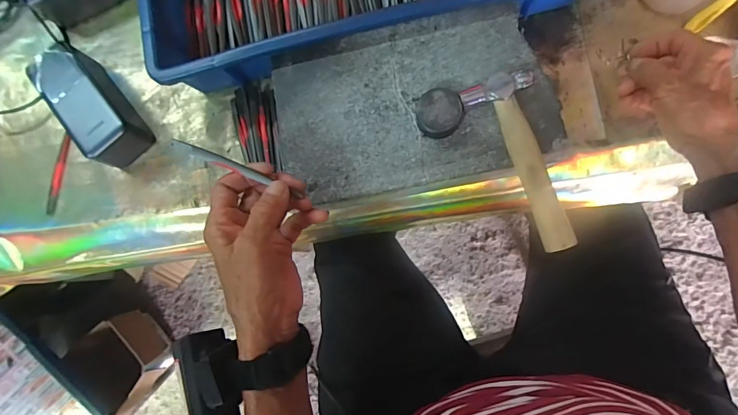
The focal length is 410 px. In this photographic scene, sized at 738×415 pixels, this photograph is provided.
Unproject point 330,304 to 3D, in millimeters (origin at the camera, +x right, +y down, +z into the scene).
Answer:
(-46, 116, 486)

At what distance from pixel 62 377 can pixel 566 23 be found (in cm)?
100.8

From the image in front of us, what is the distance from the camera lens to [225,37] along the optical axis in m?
0.419

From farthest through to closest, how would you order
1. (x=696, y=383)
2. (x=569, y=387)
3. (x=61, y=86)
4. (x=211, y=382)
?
(x=61, y=86)
(x=696, y=383)
(x=569, y=387)
(x=211, y=382)

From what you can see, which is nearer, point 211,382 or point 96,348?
point 211,382

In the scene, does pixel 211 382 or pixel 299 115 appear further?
pixel 299 115

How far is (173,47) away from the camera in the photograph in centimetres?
41.1

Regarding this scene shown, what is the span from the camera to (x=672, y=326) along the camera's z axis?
396mm

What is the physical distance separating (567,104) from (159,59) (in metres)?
0.396

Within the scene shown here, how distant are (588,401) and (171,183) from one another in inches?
17.08

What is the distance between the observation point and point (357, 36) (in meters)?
0.375

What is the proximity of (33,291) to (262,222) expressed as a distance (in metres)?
0.808

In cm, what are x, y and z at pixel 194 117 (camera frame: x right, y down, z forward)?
(-19.0, -9.8, 44.4)

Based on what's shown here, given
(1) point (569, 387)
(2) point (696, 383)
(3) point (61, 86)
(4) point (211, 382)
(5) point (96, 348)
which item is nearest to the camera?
(4) point (211, 382)

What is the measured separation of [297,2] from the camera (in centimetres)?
41.6

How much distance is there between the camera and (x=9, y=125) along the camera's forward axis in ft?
1.490

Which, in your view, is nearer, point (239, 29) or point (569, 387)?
point (569, 387)

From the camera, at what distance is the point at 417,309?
19.17 inches

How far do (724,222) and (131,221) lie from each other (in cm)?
54.0

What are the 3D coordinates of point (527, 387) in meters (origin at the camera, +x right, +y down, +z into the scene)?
(0.128, 0.145, 0.329)

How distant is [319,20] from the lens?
1.356 ft

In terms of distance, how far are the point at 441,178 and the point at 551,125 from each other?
0.102 metres

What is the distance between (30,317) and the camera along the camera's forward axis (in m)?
0.825
